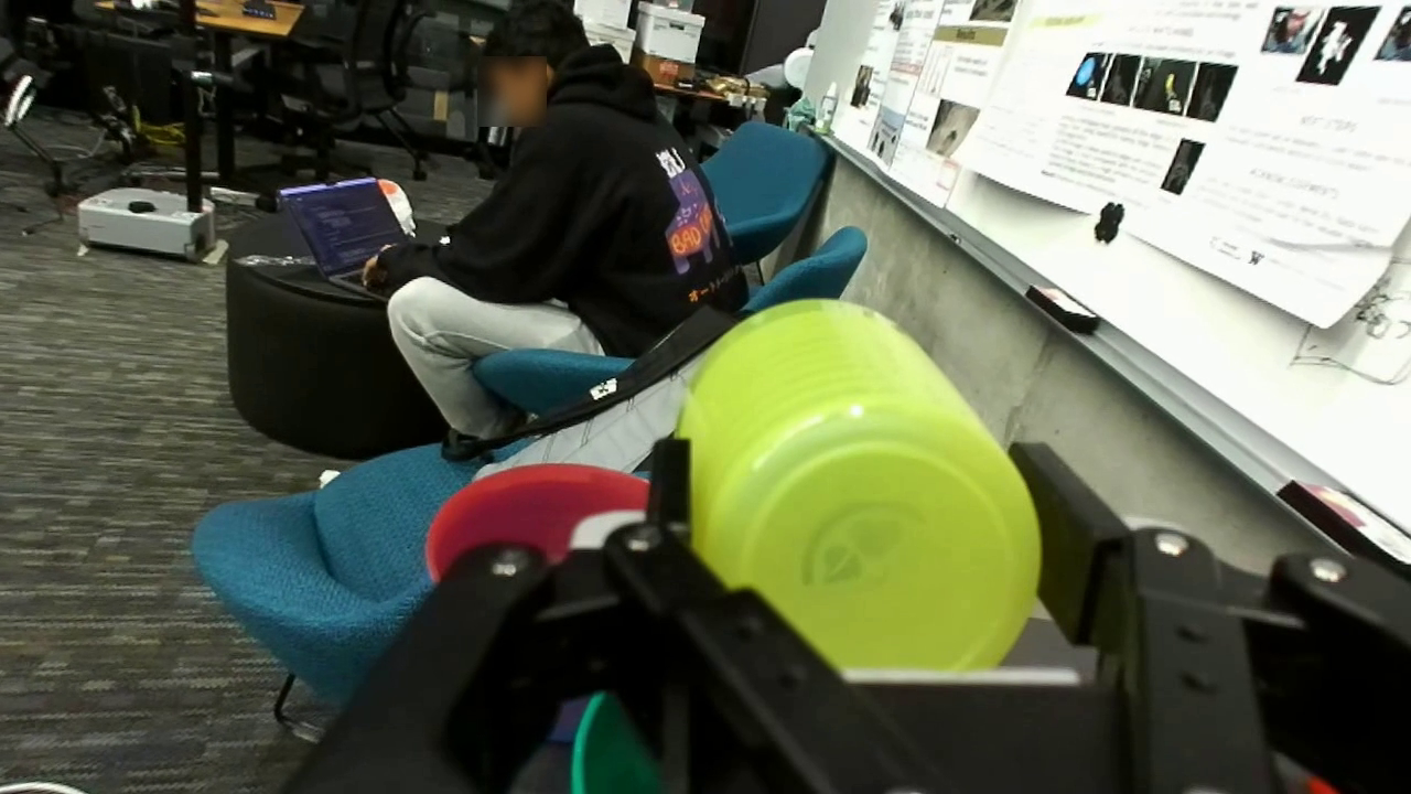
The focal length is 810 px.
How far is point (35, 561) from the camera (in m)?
1.42
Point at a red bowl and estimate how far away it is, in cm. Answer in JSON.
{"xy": [521, 505], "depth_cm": 34.8}
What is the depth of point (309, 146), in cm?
395.0
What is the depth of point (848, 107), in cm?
277.9
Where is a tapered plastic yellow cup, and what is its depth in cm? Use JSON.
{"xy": [860, 497], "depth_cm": 13.9}
